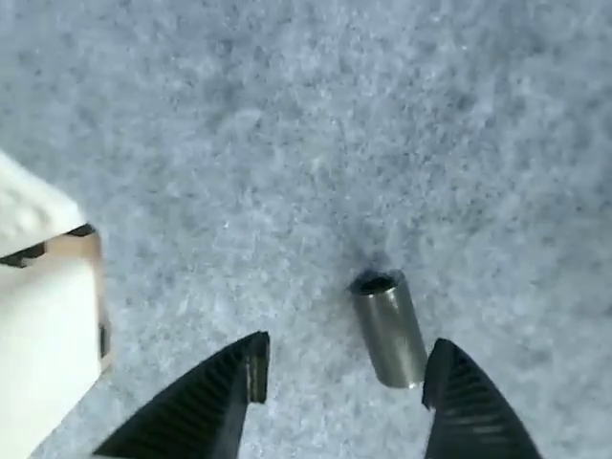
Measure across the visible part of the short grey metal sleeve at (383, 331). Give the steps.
Physical size ≈ 2.1 cm
Edge pixels: (363, 337), (417, 322)
Size in pixels = √((417 - 363)² + (337 - 322)²) = 56 px
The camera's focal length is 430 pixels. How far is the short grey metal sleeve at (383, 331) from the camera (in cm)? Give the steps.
Distance = focal length · physical size / size in pixels = 430 · 2.1 / 56 = 16.1 cm
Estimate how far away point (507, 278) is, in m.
0.155
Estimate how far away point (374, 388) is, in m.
0.179
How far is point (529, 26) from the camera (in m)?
0.119
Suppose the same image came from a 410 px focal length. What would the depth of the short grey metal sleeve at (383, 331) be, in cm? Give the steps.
Distance = focal length · physical size / size in pixels = 410 · 2.1 / 56 = 15.4 cm
